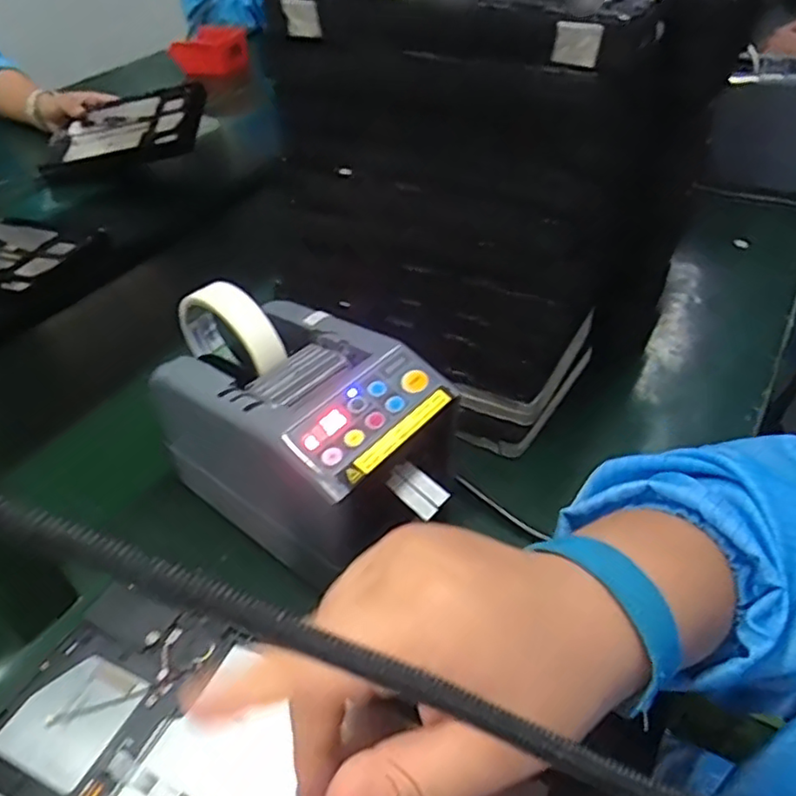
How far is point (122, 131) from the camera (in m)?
0.968
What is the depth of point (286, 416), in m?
0.356
